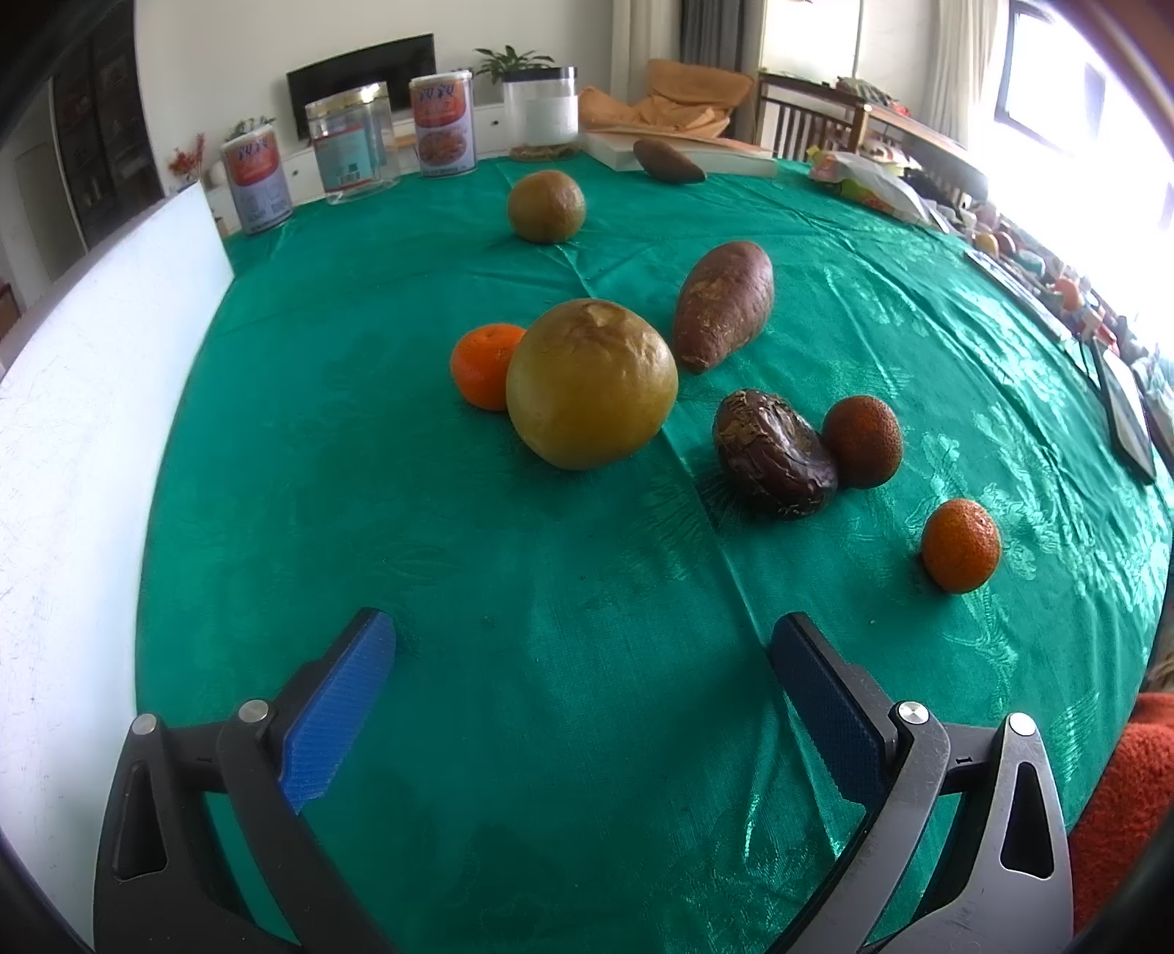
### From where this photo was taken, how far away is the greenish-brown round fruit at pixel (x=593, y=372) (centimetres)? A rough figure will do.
Approx. 12 cm.

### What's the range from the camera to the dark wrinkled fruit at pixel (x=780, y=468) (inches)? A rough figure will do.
Approx. 5 in.

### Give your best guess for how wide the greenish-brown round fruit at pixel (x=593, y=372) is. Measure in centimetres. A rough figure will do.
Approx. 5 cm.

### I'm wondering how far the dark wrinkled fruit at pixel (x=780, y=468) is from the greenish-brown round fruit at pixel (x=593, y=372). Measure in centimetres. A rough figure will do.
Approx. 6 cm.

